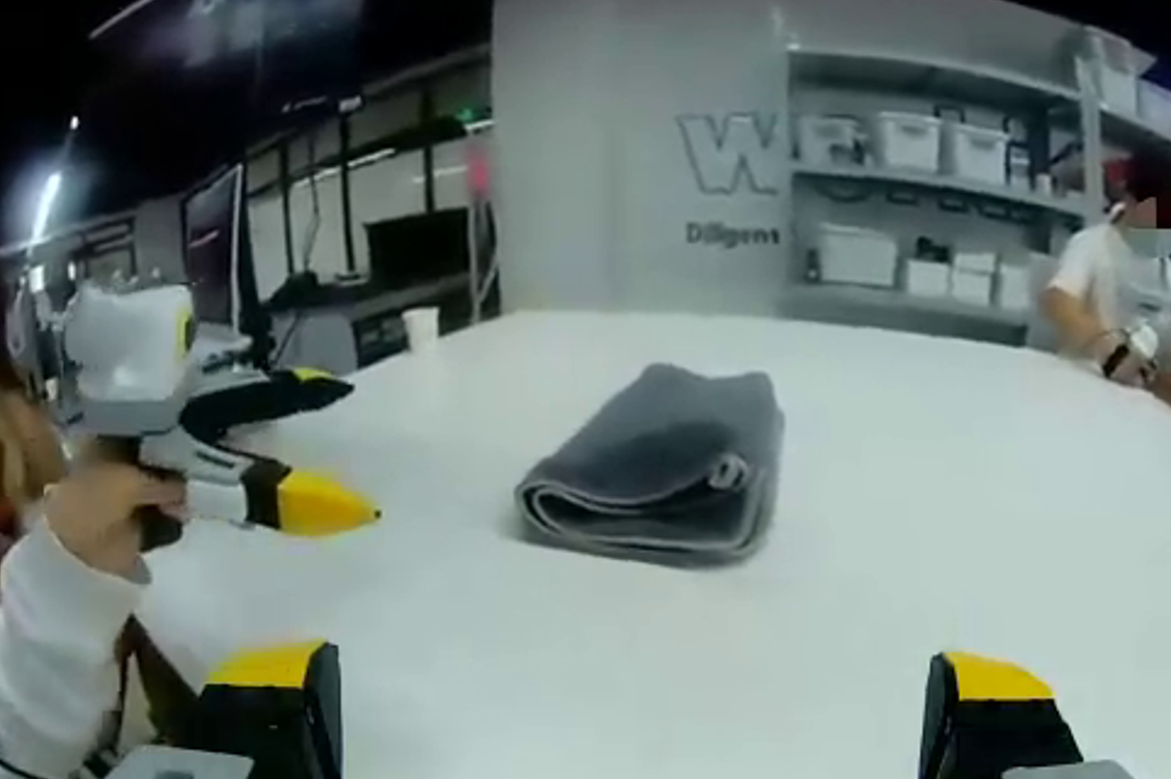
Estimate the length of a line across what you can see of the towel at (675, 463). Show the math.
Real span ≈ 20.0 cm
Endpoints: (555, 451), (778, 474)
Apparent span = √((778 − 555)² + (474 − 451)²) = 224 px
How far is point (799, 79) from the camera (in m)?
2.149
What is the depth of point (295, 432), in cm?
60.7
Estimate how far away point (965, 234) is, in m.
2.203
